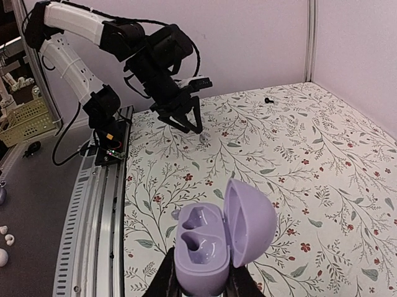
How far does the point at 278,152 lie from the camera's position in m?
0.45

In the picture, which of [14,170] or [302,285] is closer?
[302,285]

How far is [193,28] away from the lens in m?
0.61

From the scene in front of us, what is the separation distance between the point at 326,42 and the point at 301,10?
0.509 ft

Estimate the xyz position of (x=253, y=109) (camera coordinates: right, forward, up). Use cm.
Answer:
(16.0, 60.5, 11.0)

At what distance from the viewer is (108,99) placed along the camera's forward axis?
1.522ft

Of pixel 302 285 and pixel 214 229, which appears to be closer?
pixel 214 229

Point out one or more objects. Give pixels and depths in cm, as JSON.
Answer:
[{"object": "open lavender charging case", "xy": [220, 240], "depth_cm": 7.3}]

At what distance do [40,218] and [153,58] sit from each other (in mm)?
416

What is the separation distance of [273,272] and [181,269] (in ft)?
0.83

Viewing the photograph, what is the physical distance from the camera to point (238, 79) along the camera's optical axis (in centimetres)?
75.4

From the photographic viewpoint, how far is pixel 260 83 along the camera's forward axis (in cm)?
78.7

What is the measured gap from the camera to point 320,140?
45.6cm

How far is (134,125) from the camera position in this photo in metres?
0.61

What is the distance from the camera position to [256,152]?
454mm

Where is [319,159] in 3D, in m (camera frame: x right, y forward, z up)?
(0.262, 0.409, -0.027)

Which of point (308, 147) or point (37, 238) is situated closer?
point (37, 238)

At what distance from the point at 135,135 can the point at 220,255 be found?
536 millimetres
